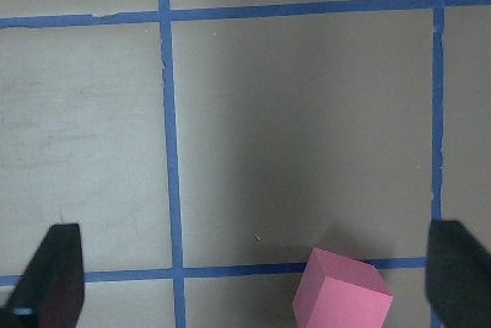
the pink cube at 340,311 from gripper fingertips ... 354 millimetres
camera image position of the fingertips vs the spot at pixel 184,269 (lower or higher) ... higher
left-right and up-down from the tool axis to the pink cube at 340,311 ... 87 millimetres to the right, 201 millimetres down
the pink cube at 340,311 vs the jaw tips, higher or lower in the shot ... lower
